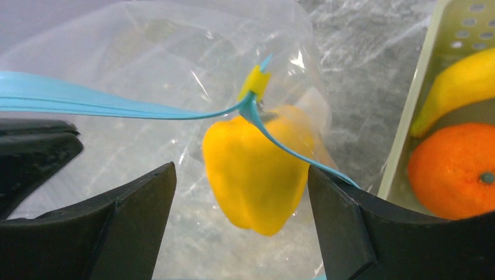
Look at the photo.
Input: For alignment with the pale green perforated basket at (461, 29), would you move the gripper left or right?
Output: Right.
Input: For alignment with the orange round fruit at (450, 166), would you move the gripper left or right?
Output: Right.
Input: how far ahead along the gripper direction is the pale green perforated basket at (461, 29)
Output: Still 0.103 m.
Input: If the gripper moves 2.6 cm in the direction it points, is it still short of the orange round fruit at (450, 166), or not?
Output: no
